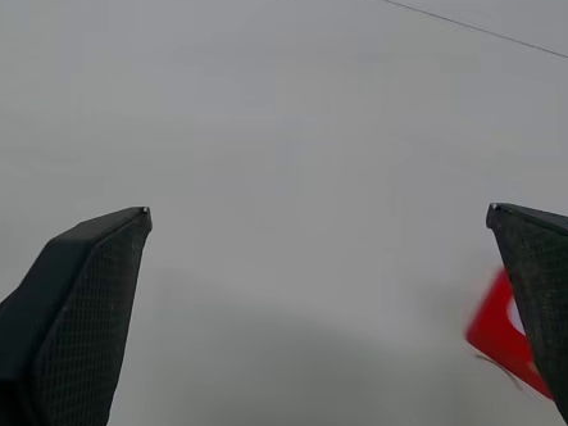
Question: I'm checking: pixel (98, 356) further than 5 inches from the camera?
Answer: No.

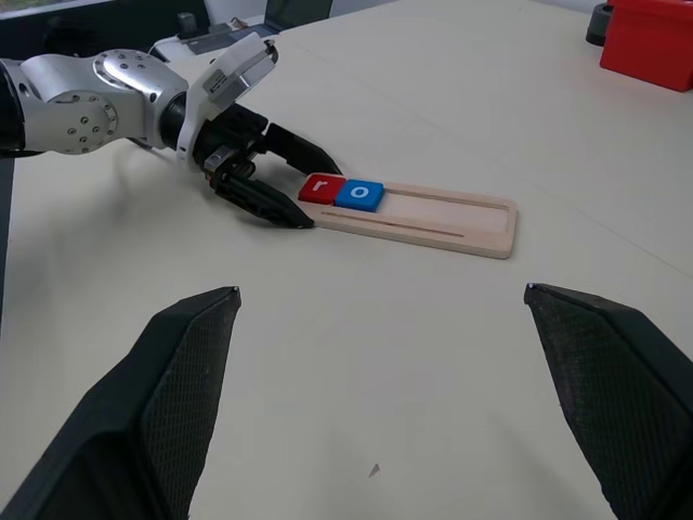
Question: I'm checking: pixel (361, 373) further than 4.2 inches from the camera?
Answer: Yes.

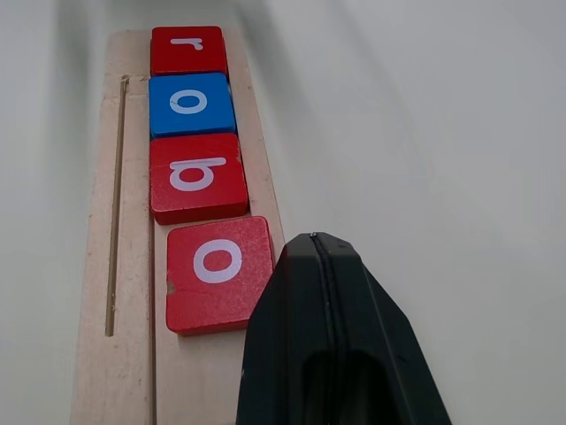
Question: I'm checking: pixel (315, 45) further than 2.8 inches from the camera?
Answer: Yes.

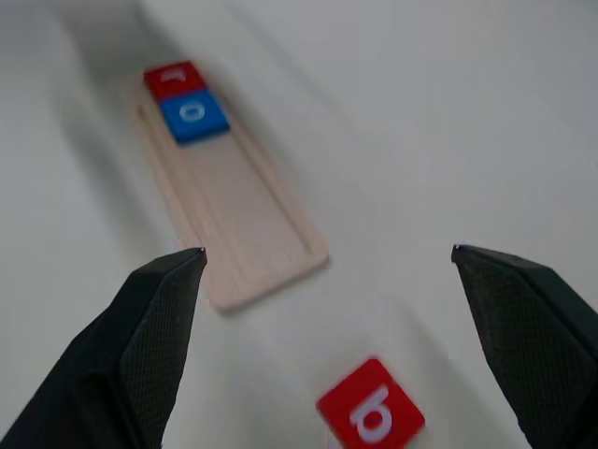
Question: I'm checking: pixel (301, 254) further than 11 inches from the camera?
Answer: No.

